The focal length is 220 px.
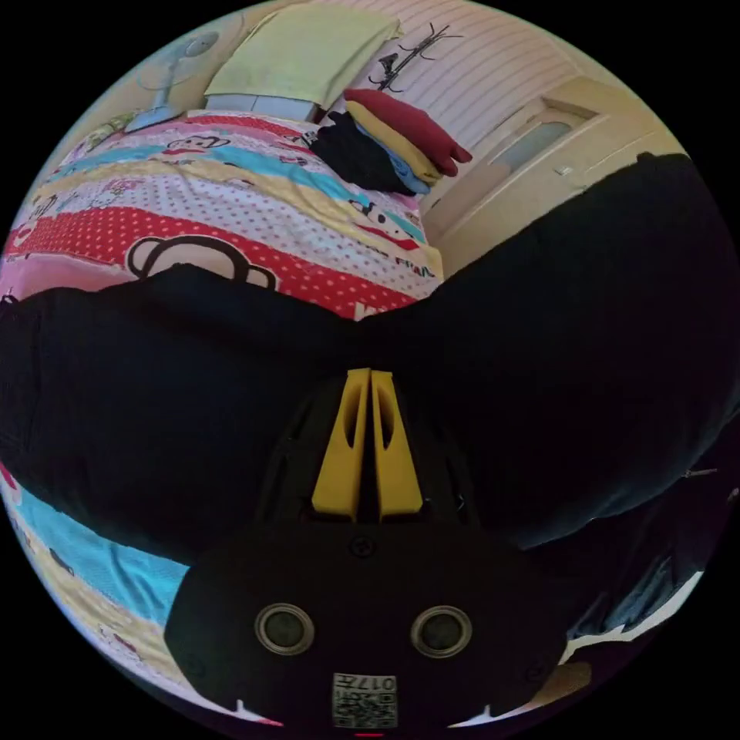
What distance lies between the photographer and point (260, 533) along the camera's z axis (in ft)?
0.153

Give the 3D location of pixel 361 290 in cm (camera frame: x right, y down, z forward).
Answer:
(-1.5, -12.7, 30.2)

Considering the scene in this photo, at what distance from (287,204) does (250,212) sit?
73 millimetres

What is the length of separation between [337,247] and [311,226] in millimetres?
63

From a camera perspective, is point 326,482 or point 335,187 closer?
point 326,482

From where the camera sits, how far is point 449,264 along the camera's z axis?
1534 millimetres

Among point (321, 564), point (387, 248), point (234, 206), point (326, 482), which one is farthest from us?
point (387, 248)

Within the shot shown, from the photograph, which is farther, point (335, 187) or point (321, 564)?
point (335, 187)

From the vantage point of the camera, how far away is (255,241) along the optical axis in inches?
9.83

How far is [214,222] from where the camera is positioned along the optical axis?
0.724 feet

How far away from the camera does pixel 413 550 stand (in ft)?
0.146

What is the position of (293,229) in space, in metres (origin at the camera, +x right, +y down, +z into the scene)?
(-0.127, -0.240, 0.290)

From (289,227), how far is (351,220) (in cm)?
14.3

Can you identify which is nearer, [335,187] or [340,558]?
[340,558]

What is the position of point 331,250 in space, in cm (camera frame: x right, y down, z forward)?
(-6.6, -20.5, 31.2)

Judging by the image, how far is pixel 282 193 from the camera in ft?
1.004

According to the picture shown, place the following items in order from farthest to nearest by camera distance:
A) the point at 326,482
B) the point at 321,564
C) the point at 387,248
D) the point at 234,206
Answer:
1. the point at 387,248
2. the point at 234,206
3. the point at 326,482
4. the point at 321,564

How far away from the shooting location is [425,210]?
2194 millimetres

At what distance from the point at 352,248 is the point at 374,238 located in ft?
0.248

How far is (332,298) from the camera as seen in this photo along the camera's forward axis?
27.4 cm

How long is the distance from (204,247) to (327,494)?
0.329 m

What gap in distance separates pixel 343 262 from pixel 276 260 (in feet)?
0.346

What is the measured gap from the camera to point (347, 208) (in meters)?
0.383
